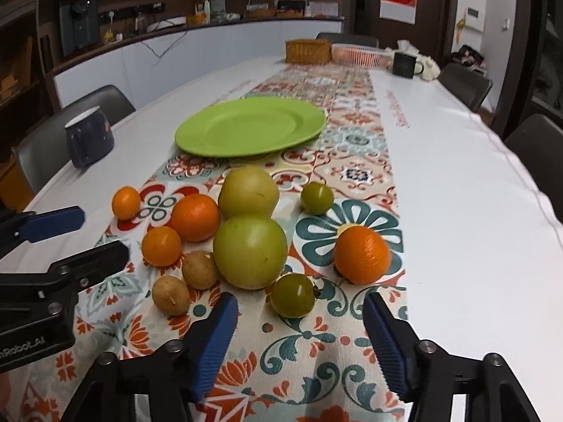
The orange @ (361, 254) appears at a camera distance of 15.4 centimeters.
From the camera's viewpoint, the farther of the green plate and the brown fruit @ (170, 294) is the green plate.
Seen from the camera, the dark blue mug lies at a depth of 30.4 centimeters.
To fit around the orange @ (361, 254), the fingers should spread 3.9 centimeters.
